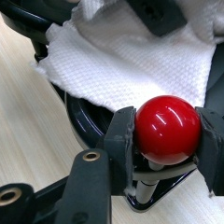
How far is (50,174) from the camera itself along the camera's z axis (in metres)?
0.225

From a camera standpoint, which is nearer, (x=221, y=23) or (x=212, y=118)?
(x=212, y=118)

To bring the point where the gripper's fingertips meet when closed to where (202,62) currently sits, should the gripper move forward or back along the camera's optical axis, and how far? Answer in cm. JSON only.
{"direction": "forward", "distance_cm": 2.3}

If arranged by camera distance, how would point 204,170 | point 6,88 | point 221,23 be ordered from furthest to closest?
point 6,88 > point 221,23 > point 204,170

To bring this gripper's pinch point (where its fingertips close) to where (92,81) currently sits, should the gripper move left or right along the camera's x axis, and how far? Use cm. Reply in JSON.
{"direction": "left", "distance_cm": 4.1}

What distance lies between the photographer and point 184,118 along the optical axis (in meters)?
0.075

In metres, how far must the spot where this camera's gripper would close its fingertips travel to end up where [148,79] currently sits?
0.053

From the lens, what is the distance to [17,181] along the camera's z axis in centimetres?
22.3

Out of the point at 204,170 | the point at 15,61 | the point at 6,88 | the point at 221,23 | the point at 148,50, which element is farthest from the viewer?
the point at 15,61

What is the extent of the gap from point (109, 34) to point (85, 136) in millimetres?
96

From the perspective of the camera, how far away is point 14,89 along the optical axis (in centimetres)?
30.0

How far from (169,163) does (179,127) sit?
0.051 feet

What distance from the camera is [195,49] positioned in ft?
0.453

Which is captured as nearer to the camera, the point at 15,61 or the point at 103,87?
the point at 103,87

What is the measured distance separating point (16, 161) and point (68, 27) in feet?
0.499

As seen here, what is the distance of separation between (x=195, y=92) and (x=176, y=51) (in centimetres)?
4.2

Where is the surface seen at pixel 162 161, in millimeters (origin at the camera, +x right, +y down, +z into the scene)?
(20, 20, 77)

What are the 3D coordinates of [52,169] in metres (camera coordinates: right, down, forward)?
(-0.061, 0.061, 0.228)

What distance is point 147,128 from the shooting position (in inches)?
3.06

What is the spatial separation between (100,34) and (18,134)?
159mm

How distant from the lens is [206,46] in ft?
0.443

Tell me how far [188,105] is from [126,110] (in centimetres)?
2.9

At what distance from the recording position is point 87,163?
6.7 cm

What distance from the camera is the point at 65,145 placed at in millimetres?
244

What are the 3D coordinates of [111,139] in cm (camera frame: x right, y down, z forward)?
(0.0, 1.0, 7.2)

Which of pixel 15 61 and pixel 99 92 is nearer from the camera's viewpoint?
pixel 99 92

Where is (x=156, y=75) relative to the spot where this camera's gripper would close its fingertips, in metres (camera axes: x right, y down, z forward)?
(0.006, -0.034, 0.041)
